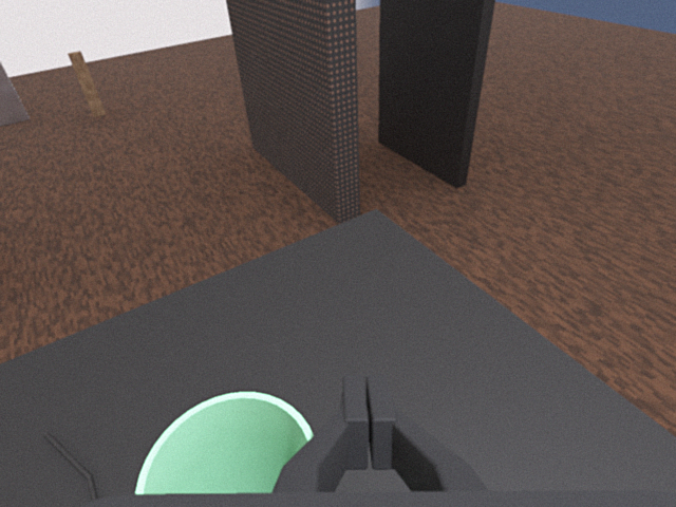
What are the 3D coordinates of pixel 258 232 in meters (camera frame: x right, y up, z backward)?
(-0.318, 0.082, -1.755)

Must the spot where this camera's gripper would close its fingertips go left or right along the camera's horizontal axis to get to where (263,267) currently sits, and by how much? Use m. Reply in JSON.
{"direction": "left", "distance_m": 0.085}

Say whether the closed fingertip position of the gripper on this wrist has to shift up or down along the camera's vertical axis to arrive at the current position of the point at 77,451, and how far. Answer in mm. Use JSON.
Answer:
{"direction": "down", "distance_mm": 85}

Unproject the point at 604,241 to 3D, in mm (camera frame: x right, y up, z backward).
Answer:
(975, 44, -1612)

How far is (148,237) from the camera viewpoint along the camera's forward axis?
1.77 m

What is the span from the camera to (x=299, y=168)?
189.8 cm

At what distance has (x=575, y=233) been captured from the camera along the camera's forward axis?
165.3cm

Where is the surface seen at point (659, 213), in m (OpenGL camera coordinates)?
(1.258, 0.155, -1.724)

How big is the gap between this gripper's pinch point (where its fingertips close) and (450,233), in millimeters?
1592

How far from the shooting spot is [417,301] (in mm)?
399

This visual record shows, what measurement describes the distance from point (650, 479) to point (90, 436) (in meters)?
0.37

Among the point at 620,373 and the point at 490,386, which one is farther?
the point at 620,373

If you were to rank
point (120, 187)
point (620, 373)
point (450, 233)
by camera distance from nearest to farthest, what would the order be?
point (620, 373), point (450, 233), point (120, 187)

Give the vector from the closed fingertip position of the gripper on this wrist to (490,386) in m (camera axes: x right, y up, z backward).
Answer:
(0.104, -0.047, -0.170)

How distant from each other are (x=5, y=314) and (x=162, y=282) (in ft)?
1.66

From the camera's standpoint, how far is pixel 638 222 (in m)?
1.69

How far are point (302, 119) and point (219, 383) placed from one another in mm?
1482

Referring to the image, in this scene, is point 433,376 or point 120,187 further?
point 120,187

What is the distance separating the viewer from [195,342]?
0.38 m

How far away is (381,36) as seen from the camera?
197.2 cm

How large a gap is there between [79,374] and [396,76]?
75.71 inches

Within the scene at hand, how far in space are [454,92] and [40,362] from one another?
66.76 inches

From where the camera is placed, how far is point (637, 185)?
188.7 cm

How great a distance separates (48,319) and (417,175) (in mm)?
1556

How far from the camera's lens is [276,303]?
406 mm

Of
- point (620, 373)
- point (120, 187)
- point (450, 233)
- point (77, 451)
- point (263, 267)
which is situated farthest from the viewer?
point (120, 187)
